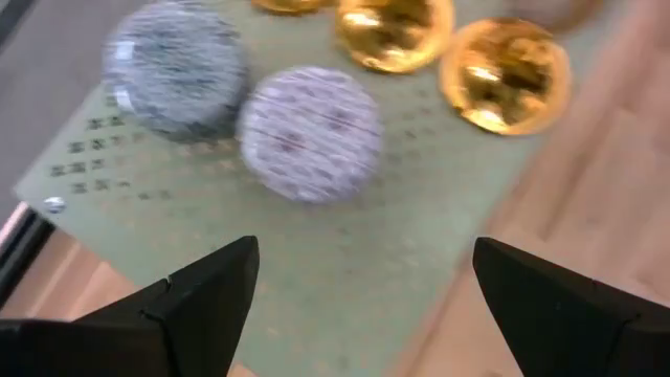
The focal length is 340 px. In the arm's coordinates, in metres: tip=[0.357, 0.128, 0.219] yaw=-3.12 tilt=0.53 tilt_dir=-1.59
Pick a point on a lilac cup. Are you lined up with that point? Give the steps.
Lilac cup: pixel (309, 132)
Where the gripper would land: (354, 252)
Offset right in the image ≈ -0.022 m
Offset up in the image ≈ 0.049 m
Image right, in the arm's axes = (cos(yaw), sin(yaw)) = (cos(-3.12), sin(-3.12)) = (-1.000, -0.022)
Image up, in the arm's axes = (-sin(yaw), cos(yaw)) = (0.022, -1.000)
Move = offset right × image right + offset up × image up = -0.022 × (-1.000, -0.022) + 0.049 × (0.022, -1.000) = (0.023, -0.049) m
Target = tip + move = (0.357, 0.128) + (0.023, -0.049) = (0.380, 0.079) m
Distance to move = √(0.023² + (-0.049)²) = 0.054 m
Lined up (within 0.02 m)? 0.054 ≥ 0.02, so no
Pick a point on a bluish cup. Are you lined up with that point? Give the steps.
Bluish cup: pixel (172, 78)
Where the gripper would land: (354, 252)
Offset right in the image ≈ -0.080 m
Offset up in the image ≈ 0.073 m
Image right, in the arm's axes = (cos(yaw), sin(yaw)) = (cos(-3.12), sin(-3.12)) = (-1.000, -0.022)
Image up, in the arm's axes = (-sin(yaw), cos(yaw)) = (0.022, -1.000)
Move = offset right × image right + offset up × image up = -0.080 × (-1.000, -0.022) + 0.073 × (0.022, -1.000) = (0.082, -0.071) m
Target = tip + move = (0.357, 0.128) + (0.082, -0.071) = (0.439, 0.057) m
Distance to move = √(0.082² + (-0.071)²) = 0.108 m
Lined up (within 0.02 m)? 0.108 ≥ 0.02, so no
